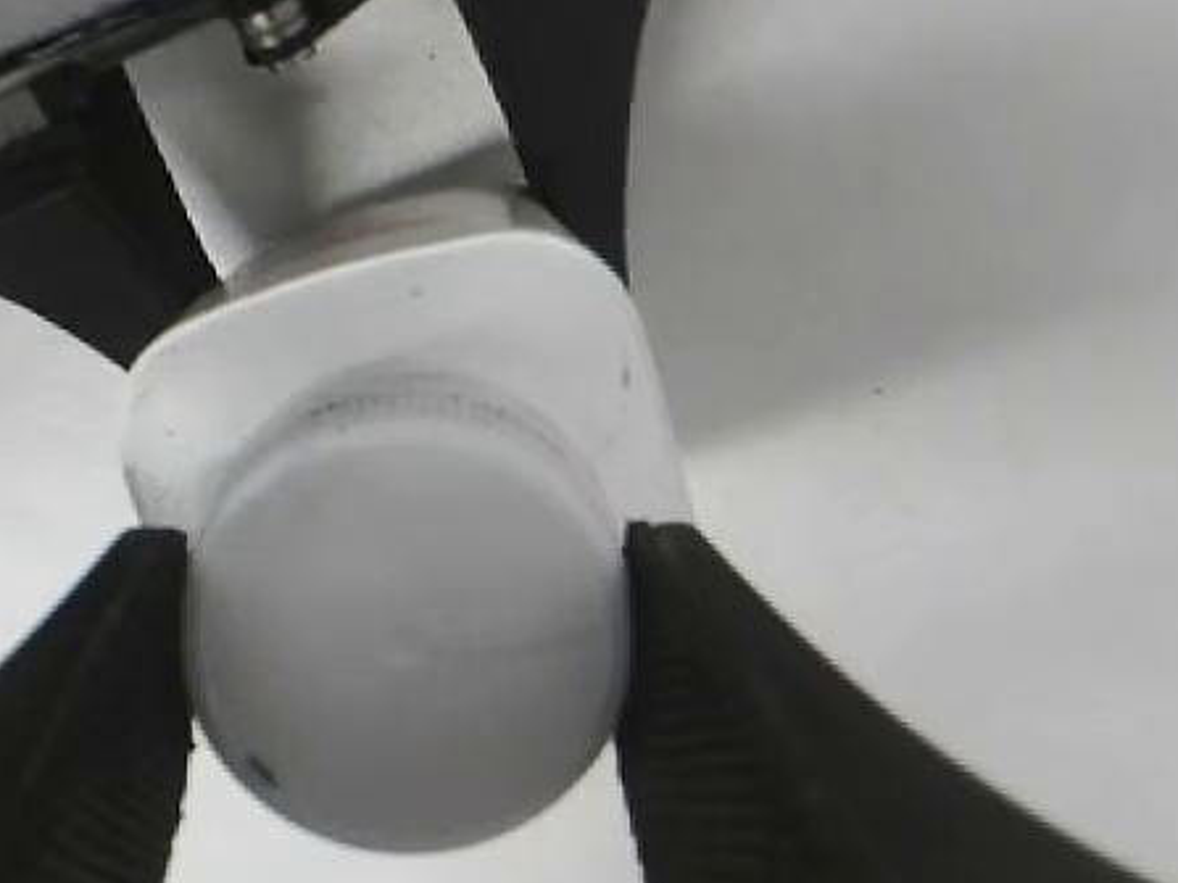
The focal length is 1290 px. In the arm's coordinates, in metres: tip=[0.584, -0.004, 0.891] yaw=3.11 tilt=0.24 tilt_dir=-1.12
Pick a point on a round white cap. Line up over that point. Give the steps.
Round white cap: pixel (404, 620)
Where the gripper would land: (409, 621)
Gap right in the picture ≈ 0.001 m
Gap up in the picture ≈ 0.007 m
Picture right, in the arm's axes = (cos(yaw), sin(yaw)) = (cos(3.11), sin(3.11)) = (-1.000, 0.032)
Picture up, in the arm's axes = (-sin(yaw), cos(yaw)) = (-0.032, -1.000)
Move = gap right * picture right + gap up * picture up = 0.001 * (-1.000, 0.032) + 0.007 * (-0.032, -1.000) = (-0.001, -0.007) m
Goal = tip + move = (0.584, -0.004) + (-0.001, -0.007) = (0.583, -0.011) m
Distance to move = sqrt((-0.001)^2 + (-0.007)^2) = 0.007 m
Lined up to begin with (within 0.02 m)? 0.007 < 0.02, so yes
